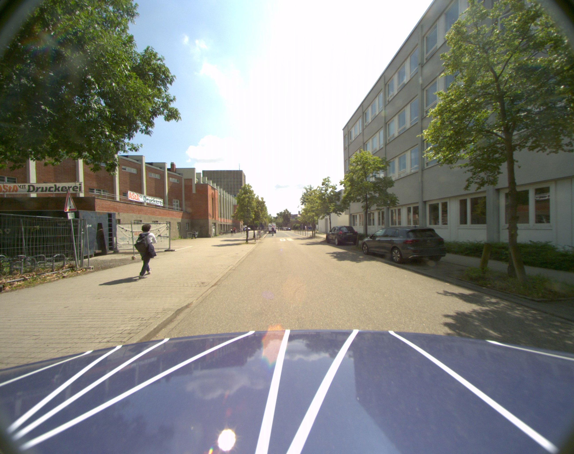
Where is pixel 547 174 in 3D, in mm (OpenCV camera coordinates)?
(10039, -2126, 7789)

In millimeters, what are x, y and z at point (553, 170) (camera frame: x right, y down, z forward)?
(10050, -2229, 7619)

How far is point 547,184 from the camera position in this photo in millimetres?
7957

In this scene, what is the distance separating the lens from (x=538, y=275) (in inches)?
237

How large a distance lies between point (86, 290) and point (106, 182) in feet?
80.9

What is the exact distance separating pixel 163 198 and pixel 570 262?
121 feet

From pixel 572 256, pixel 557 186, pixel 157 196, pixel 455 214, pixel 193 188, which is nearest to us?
pixel 572 256

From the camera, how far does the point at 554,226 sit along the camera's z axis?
7787 mm

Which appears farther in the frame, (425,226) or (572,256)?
(425,226)

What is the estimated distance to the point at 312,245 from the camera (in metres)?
17.8

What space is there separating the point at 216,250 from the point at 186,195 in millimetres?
22784

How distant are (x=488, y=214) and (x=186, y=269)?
47.2 ft

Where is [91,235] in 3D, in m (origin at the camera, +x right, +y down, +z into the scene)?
(-11.14, 0.36, 11.41)

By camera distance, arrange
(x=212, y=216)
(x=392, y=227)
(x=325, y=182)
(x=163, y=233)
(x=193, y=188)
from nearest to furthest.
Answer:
(x=163, y=233)
(x=392, y=227)
(x=325, y=182)
(x=193, y=188)
(x=212, y=216)

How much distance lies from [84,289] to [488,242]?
1617cm

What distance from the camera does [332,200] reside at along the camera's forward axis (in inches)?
794

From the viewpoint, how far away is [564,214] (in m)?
7.52

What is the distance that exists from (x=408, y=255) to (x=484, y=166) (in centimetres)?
349

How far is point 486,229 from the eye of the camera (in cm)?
1029

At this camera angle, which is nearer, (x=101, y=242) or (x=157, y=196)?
(x=101, y=242)

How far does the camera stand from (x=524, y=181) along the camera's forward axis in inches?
335

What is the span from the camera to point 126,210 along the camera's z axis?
1865 centimetres
